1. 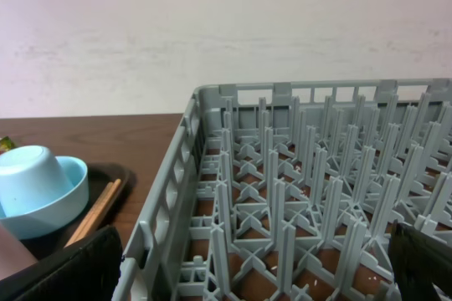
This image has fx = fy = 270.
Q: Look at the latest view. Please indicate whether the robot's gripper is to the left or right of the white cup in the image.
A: Right.
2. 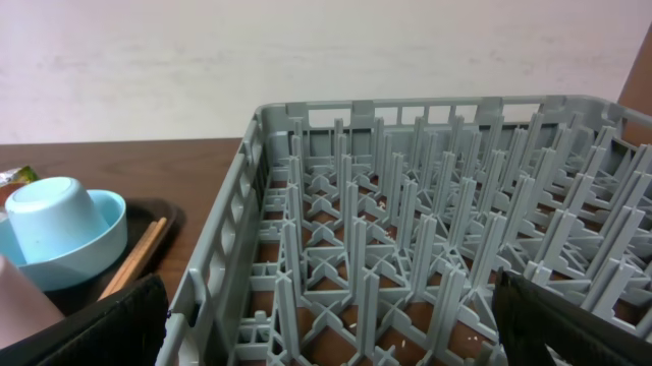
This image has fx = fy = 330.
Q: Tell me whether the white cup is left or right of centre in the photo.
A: Left.
